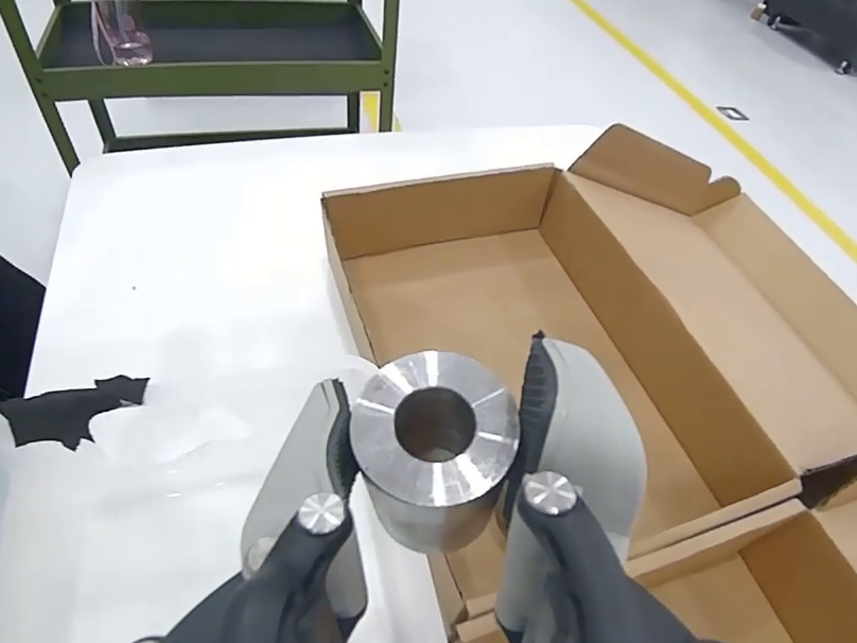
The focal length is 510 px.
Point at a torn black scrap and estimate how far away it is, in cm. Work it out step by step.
Pixel: (53, 416)
Opposite edges: (12, 432), (142, 401)
Apparent span = sqrt((142 - 12)**2 + (432 - 401)**2) = 134 px
True span ~ 6.3 cm
Depth = focal length * true span / apparent span = 510 * 6.3 / 134 = 24.0 cm
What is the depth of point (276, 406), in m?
0.279
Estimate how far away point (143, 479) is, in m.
0.302
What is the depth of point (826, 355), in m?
0.447
